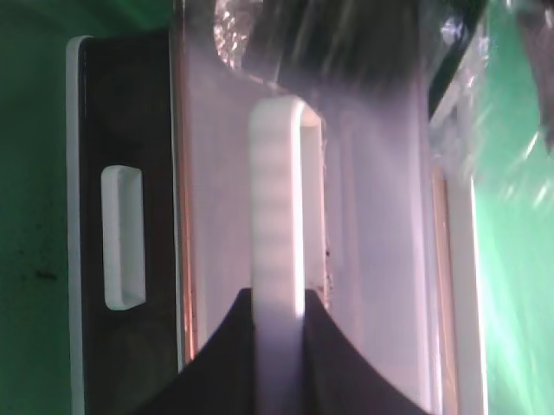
The depth of the spot at (6, 280) is 27 cm.
The direct distance between the spot at (6, 280) and the spot at (51, 21) works out to 19 cm.
The range from the camera to the spot at (124, 36) is 33 cm.
The distance between the camera and the spot at (10, 261) comes out to 27 cm.
The spot at (51, 21) is at a depth of 32 cm.
The range from the camera to the spot at (45, 297) is 29 cm.
The estimated depth of the spot at (80, 373) from the camera is 31 cm.
